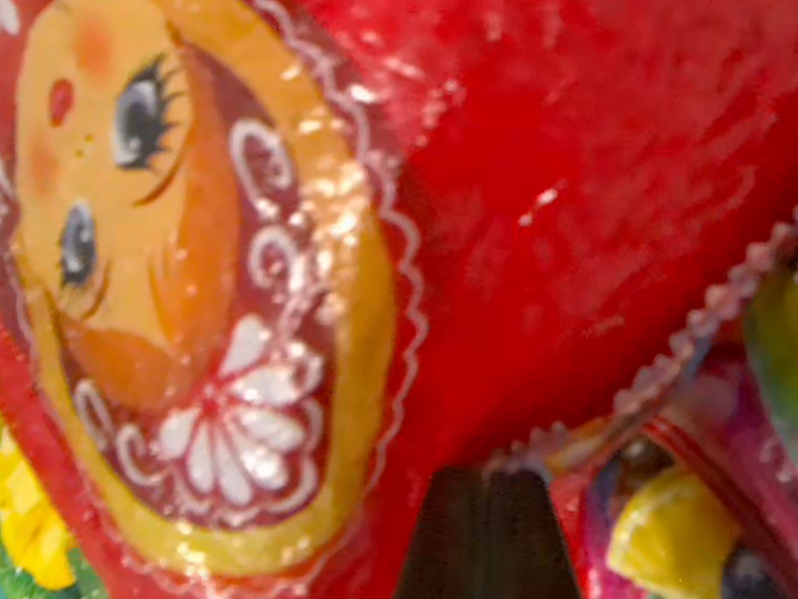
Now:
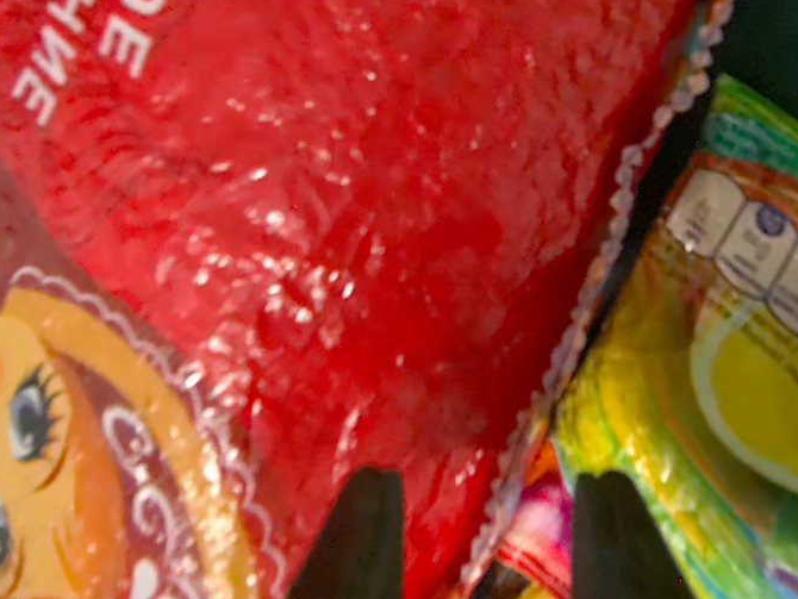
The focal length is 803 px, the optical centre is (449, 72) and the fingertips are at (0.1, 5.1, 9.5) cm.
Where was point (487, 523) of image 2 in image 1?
[665, 358]
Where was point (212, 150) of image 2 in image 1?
out of view
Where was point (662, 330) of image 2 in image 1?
out of view
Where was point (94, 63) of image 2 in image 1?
out of view
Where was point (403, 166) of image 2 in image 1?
out of view
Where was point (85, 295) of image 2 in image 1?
out of view
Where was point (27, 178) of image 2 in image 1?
out of view
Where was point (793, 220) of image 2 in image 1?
out of view
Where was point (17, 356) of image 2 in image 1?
[134, 42]
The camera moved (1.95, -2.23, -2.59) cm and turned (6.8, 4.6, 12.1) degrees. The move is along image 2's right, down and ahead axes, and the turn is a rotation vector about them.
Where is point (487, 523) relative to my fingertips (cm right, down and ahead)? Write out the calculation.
Same point in image 1: (665, 358)
Lens distortion: small
Without the rotation = (665, 358) rotated by (-6.8, -4.6, -12.1) degrees = (672, 415)
Shift in x = 672 − 487 = 185 px
Pixels from centre = 672 − 449 = 223 px
Depth = (focal length × move right − pixels from centre × move ahead) ÷ shift = (803 × 1.95 − 223 × (-2.59)) ÷ 185 = (1565.85 − (-577.57)) ÷ 185 = 2143.42 ÷ 185 = 11.6 cm
Right of the camera ≈ 0.5 cm
Down from the camera ≈ 6.1 cm
Offset = (right, down, depth) − fingertips = (0.5, 6.1, 11.6) − (0.1, 5.1, 9.5) = (0.4, 1.0, 2.1) cm
Would the fingertips close on that exact spot? no
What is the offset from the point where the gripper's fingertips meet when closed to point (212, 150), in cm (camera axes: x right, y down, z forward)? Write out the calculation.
Same point in image 1: out of view, so can't triangulate
Depth by eye ≈ 10.2 cm
Right of the camera = (x − centre x) × depth ÷ focal length = (212 − 449) × 10.2 ÷ 803 = -3.0 cm
Down from the camera = (y − centre y) × depth ÷ focal length = (150 − 72) × 10.2 ÷ 803 = 1.0 cm
Offset = (right, down, depth) − fingertips = (-3.0, 1.0, 10.2) − (0.1, 5.1, 9.5) = (-3.1, -4.1, 0.7) cm
Would the fingertips close on that exact spot? no
